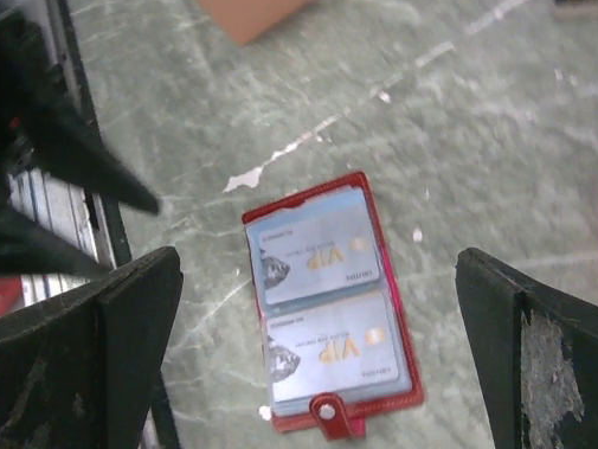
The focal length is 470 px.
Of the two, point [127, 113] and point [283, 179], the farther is point [127, 113].
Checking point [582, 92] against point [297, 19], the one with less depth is point [582, 92].
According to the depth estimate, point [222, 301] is 36.6 centimetres from the camera.
